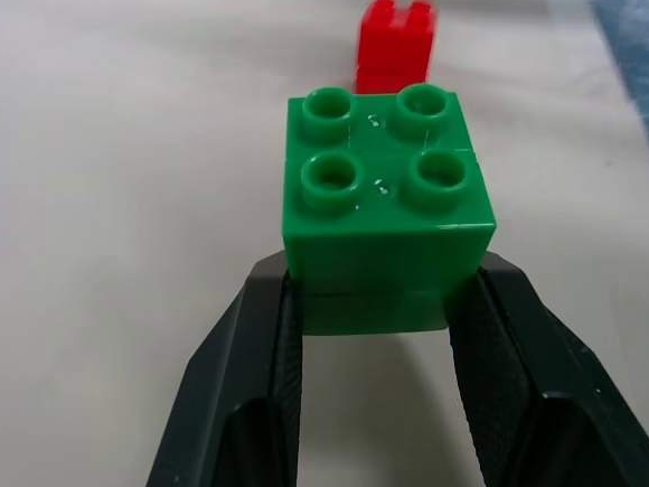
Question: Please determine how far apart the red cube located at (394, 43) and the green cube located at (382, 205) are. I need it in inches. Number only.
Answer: 5.0

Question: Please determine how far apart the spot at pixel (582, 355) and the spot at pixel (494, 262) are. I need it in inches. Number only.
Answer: 0.9

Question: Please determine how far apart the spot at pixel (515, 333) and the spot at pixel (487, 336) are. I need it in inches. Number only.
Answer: 0.3

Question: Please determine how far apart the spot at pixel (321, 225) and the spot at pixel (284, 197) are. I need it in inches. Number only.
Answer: 0.3

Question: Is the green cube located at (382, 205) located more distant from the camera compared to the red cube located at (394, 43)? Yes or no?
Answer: no

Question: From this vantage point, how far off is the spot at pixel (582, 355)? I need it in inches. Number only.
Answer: 2.5

